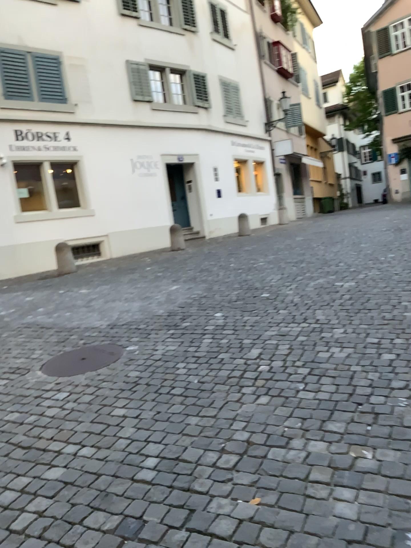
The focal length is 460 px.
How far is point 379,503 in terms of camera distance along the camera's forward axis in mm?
1844

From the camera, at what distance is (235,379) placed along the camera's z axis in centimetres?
326

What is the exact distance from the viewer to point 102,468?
94.3 inches

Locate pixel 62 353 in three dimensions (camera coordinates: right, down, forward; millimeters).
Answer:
(-1366, 817, 4402)

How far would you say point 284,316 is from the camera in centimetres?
449

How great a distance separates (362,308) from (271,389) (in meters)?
1.73

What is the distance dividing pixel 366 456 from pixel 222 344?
1.97m

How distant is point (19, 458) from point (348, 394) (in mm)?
1966

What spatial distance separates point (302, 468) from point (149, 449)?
0.84 meters

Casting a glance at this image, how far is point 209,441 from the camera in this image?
98.3 inches

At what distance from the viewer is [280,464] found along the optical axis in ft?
7.19

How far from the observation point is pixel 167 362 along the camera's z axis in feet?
12.5

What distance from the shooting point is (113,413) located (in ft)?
9.82

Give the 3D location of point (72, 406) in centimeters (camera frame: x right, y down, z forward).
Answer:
(-92, 96, 319)

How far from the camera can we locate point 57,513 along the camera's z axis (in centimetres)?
209

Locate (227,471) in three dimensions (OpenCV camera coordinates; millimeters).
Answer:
(108, 976, 2207)

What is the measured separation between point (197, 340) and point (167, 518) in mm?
2337
